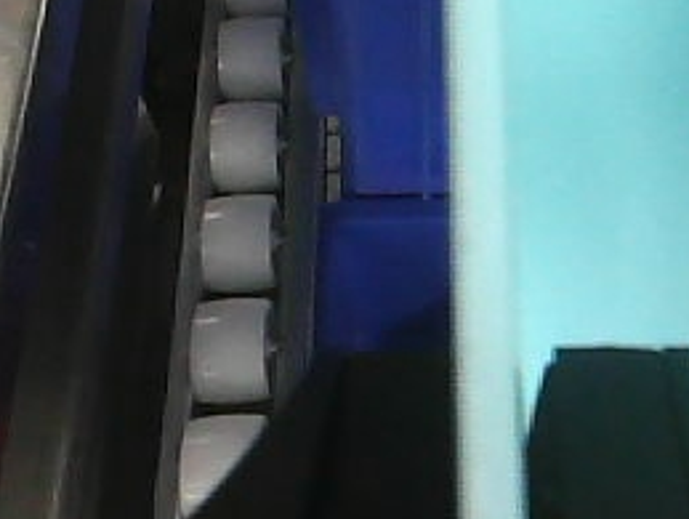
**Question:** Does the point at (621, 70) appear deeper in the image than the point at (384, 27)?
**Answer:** no

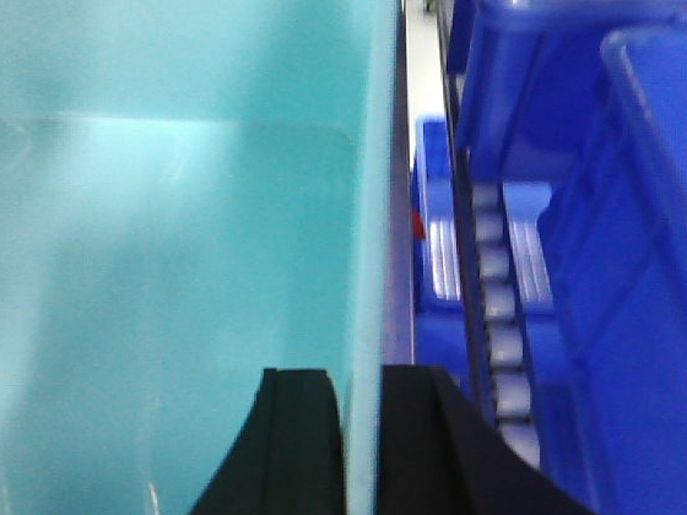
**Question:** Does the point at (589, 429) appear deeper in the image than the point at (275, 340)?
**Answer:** yes

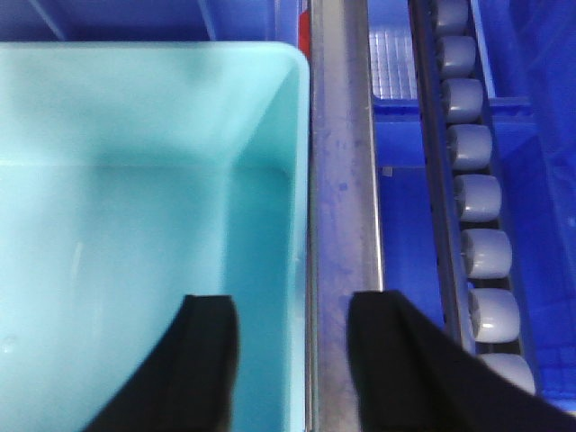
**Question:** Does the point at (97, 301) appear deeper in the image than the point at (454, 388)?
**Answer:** yes

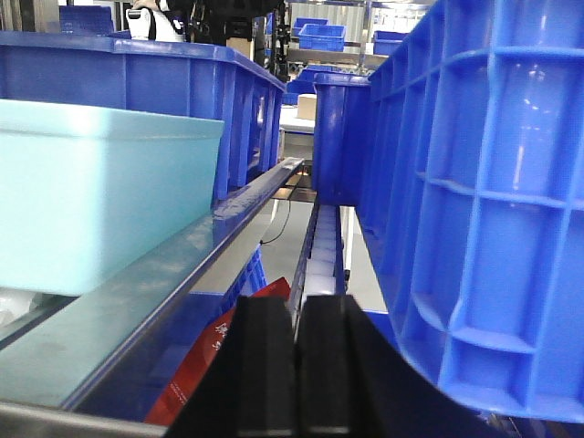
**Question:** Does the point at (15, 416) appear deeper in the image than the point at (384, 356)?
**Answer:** yes

